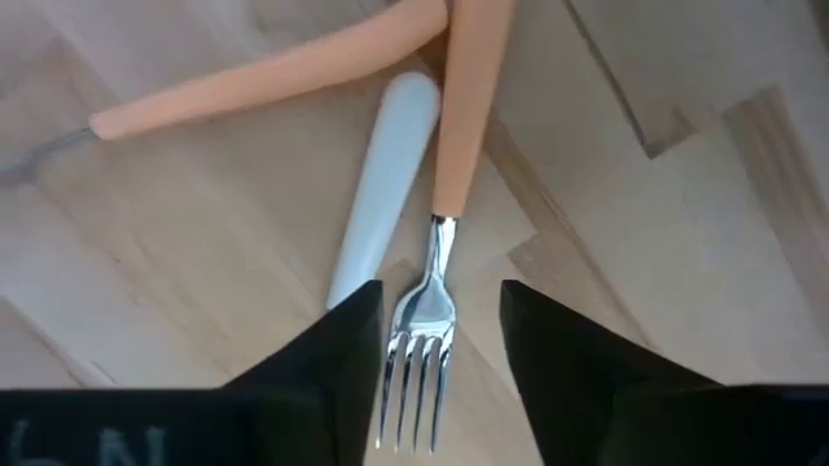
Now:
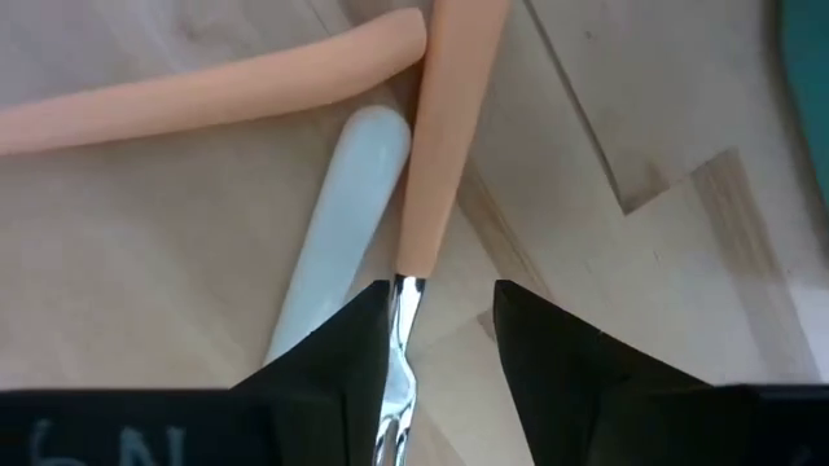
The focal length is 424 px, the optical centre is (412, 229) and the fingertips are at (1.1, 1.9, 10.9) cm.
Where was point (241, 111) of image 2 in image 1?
[290, 89]
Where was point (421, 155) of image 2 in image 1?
[447, 119]
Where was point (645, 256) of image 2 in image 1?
[671, 197]
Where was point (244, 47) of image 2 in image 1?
[302, 33]
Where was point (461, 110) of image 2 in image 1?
[482, 74]
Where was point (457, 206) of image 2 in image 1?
[486, 158]
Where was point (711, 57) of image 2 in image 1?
out of view
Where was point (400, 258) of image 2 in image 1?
[435, 204]
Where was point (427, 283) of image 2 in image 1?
[460, 222]
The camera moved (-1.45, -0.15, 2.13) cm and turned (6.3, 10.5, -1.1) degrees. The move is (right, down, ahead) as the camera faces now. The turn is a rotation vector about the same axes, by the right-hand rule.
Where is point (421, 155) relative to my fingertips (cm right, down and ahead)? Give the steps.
Match in image 1: (447, 119)
Lens distortion: small
Corrected for the turn = (447, 119) rotated by (-6.3, -10.5, 1.1) degrees = (371, 168)
Parallax in x = 371 - 421 = -50 px
Pixels from centre = 371 - 412 = -41 px
Depth = (focal length * move right - pixels from centre * move ahead) / parallax = (424 * (-1.45) - (-41) * 2.13) / (-50) = (-614.8 - (-87.33)) / (-50) = -527.47 / (-50) = 10.5 cm
Right of the camera = (x - centre x) * depth / focal length = (421 - 412) * 10.5 / 424 = 0.2 cm
Down from the camera = (y - centre y) * depth / focal length = (155 - 229) * 10.5 / 424 = -1.8 cm
From the fingertips = (right, down, depth) - fingertips = (0.2, -1.8, 10.5) - (1.1, 1.9, 10.9) = (-0.9, -3.7, -0.4) cm
Would the fingertips close on that exact spot? no
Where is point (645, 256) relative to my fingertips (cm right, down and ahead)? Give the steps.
Match in image 1: (671, 197)
Lens distortion: small
Corrected for the turn = (671, 197) rotated by (-6.3, -10.5, 1.1) degrees = (574, 248)
Parallax in x = 574 - 645 = -71 px
Pixels from centre = 574 - 412 = 162 px
Depth = (focal length * move right - pixels from centre * move ahead) / parallax = (424 * (-1.45) - 162 * 2.13) / (-71) = (-614.8 - 345.06) / (-71) = -959.86 / (-71) = 13.5 cm
Right of the camera = (x - centre x) * depth / focal length = (645 - 412) * 13.5 / 424 = 7.4 cm
Down from the camera = (y - centre y) * depth / focal length = (256 - 229) * 13.5 / 424 = 0.9 cm
From the fingertips = (right, down, depth) - fingertips = (7.4, 0.9, 13.5) - (1.1, 1.9, 10.9) = (6.3, -1.0, 2.6) cm
Would the fingertips close on that exact spot? no
